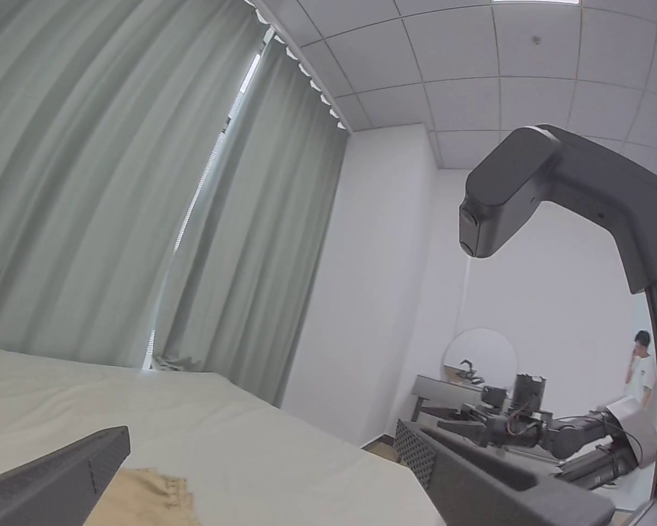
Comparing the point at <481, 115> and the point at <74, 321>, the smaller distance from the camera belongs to the point at <74, 321>.
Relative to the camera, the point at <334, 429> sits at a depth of 6.7 ft.
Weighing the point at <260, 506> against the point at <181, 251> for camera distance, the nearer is the point at <260, 506>.
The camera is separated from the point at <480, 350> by 7.9 ft.
